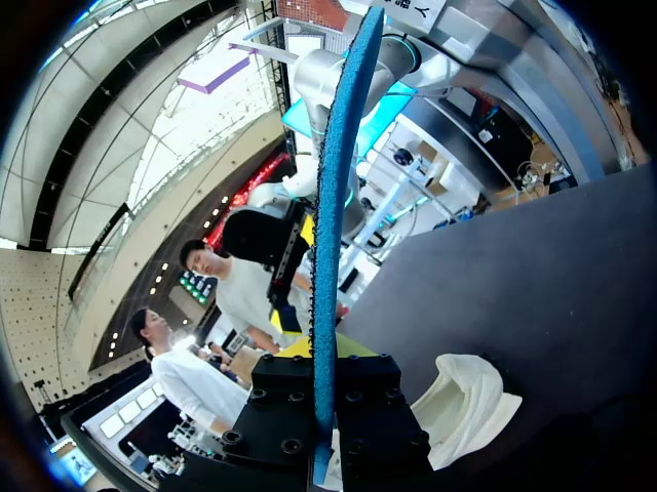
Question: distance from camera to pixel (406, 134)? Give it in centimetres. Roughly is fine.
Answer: 283 cm

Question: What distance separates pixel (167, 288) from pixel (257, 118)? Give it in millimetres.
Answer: 6260 mm

